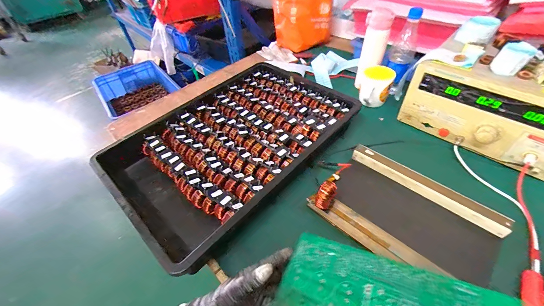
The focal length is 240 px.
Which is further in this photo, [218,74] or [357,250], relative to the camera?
[218,74]

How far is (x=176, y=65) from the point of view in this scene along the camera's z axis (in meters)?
1.478

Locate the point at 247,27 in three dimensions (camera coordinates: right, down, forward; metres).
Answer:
(-0.103, -0.521, 1.003)

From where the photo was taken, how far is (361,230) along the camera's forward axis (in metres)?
0.455

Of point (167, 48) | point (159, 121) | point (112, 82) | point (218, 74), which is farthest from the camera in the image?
point (112, 82)

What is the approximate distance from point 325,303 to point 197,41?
1.355 m

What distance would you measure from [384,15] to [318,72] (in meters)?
0.257

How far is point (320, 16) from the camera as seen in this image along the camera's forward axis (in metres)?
0.920

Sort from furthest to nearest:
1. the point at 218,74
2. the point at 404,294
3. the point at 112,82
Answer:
the point at 112,82 → the point at 218,74 → the point at 404,294

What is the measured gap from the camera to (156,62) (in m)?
1.718

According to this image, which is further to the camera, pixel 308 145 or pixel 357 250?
pixel 308 145

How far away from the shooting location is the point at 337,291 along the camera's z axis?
0.320m

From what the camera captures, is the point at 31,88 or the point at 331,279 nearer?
the point at 331,279

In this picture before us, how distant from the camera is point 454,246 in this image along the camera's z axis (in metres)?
0.436

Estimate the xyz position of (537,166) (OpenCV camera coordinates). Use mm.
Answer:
(544, 28, 493)

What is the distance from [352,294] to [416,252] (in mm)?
199

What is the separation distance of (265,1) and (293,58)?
2.901 feet

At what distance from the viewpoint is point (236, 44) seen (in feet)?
3.308

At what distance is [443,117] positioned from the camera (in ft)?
1.904

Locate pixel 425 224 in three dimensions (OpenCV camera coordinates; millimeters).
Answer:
(294, 137, 463)

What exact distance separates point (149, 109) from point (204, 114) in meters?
0.253

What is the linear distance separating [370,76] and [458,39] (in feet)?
0.705

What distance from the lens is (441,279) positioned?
0.288 m
